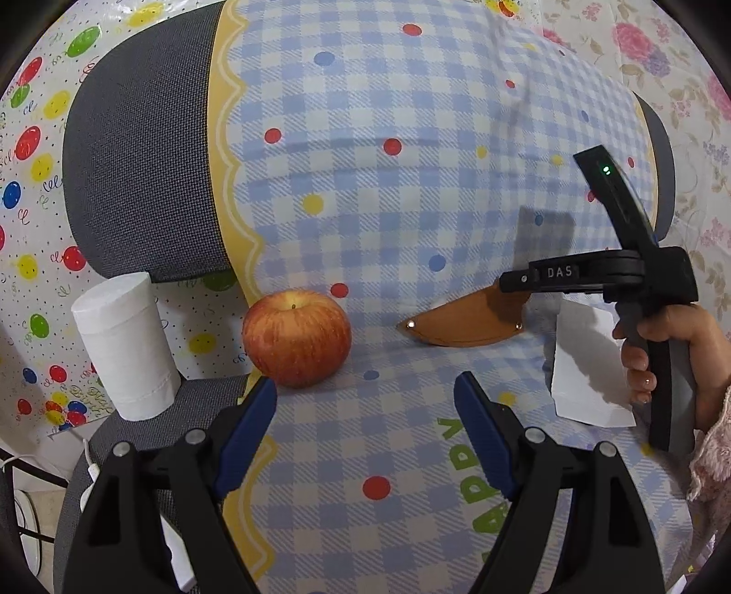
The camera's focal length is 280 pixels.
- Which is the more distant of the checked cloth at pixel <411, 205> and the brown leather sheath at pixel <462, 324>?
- The brown leather sheath
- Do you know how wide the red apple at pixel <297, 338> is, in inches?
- About 3.1 in
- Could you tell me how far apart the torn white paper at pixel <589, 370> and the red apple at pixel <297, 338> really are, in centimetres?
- About 24.2 cm
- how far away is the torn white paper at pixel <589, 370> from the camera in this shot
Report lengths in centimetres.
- About 18.3 cm
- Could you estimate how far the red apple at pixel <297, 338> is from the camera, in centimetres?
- About 18.1 cm
